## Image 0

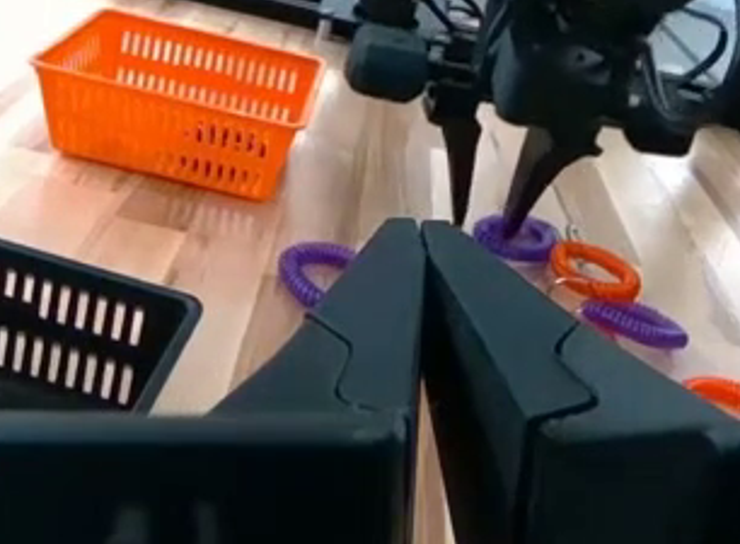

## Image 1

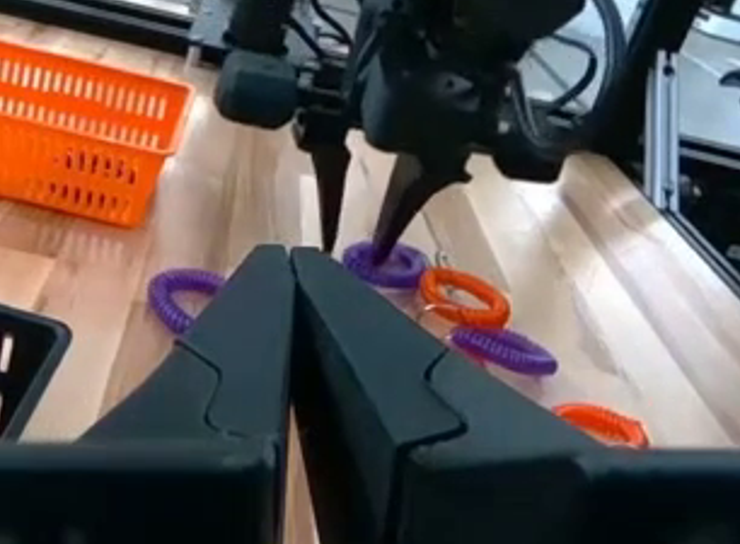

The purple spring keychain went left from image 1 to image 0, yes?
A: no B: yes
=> A
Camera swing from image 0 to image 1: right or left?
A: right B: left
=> A
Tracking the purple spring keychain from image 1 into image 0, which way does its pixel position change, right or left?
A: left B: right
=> B
